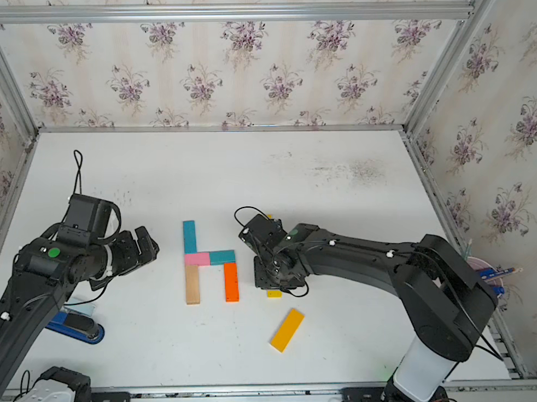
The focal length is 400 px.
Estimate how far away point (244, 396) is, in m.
0.778
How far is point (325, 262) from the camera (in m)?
0.609
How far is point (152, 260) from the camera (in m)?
0.695
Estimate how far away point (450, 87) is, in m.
1.108
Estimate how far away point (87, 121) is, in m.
1.243
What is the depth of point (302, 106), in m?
1.226
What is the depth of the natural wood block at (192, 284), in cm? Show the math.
Actual size ≈ 9.1 cm
Edge pixels: (192, 264), (192, 305)
Size in pixels = 305 − 264 = 41 px
Distance = focal length × actual size / size in pixels = 400 × 9.1 / 41 = 88.8 cm
